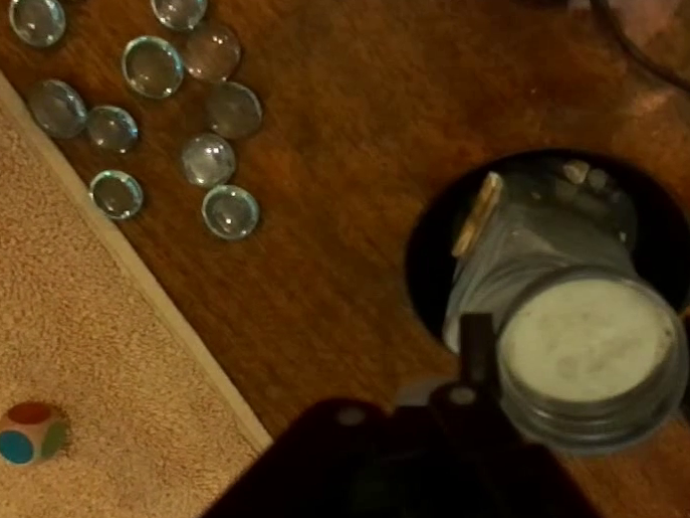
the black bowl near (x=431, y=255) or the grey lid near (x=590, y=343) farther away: The black bowl.
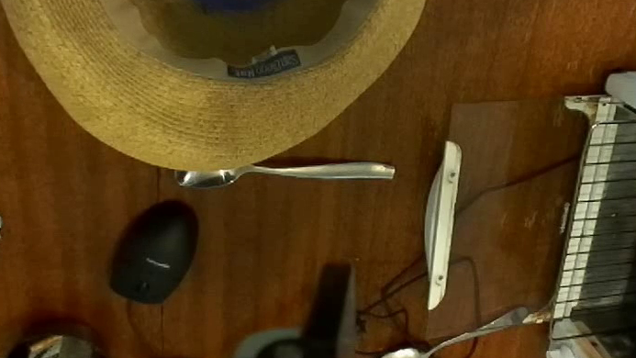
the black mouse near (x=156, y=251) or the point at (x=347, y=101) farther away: The black mouse near (x=156, y=251).
